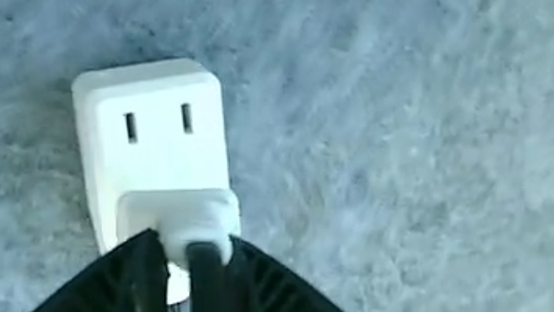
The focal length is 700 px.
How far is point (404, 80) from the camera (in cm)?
18.6
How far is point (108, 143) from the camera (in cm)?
14.9
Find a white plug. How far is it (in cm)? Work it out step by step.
Position in the image: (152, 138)
Opposite edges: (88, 194), (227, 173)
Size in the image = √((227 - 88)² + (194 - 173)²) = 141 px
Real size ≈ 3.1 cm
Distance = focal length · real size / size in the image = 700 · 3.1 / 141 = 15.4 cm
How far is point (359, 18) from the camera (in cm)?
17.6
